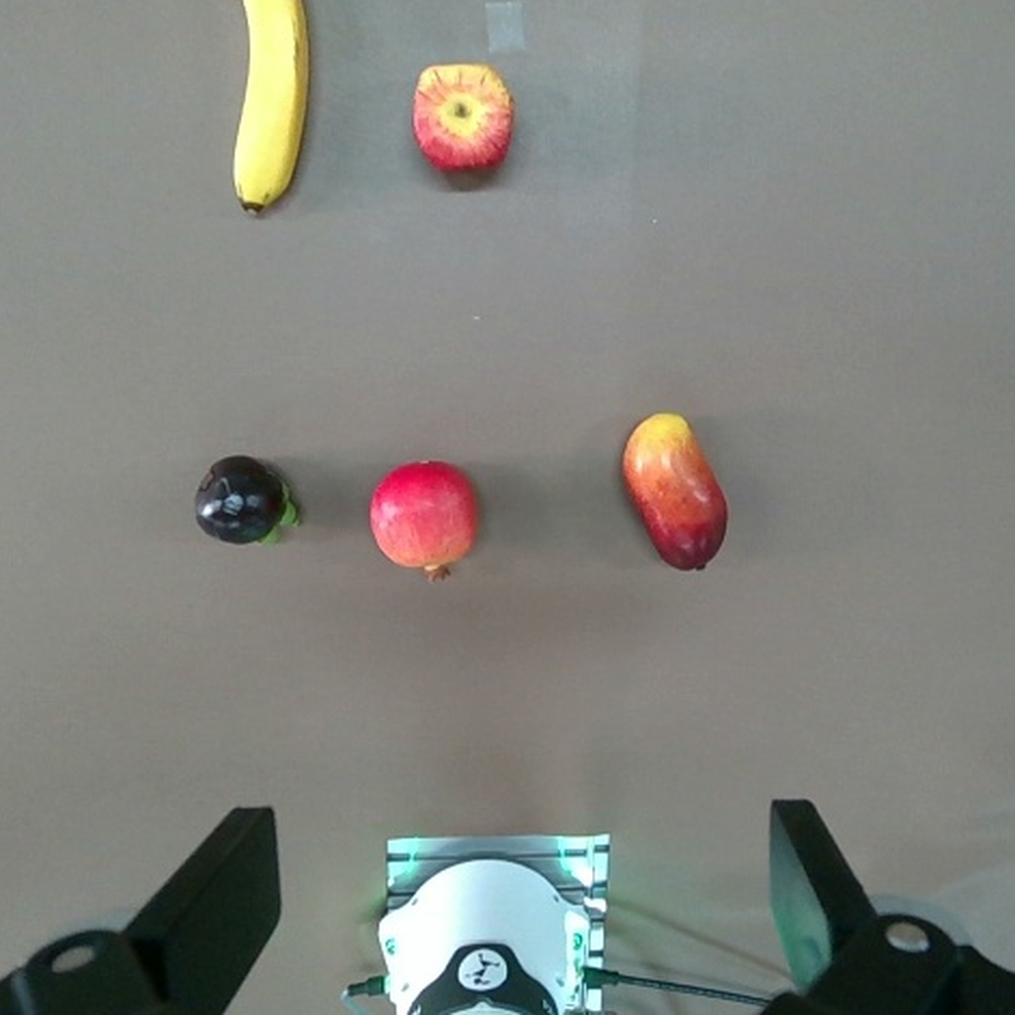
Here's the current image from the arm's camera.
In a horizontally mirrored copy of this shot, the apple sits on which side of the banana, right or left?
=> left
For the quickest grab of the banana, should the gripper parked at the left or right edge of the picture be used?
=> left
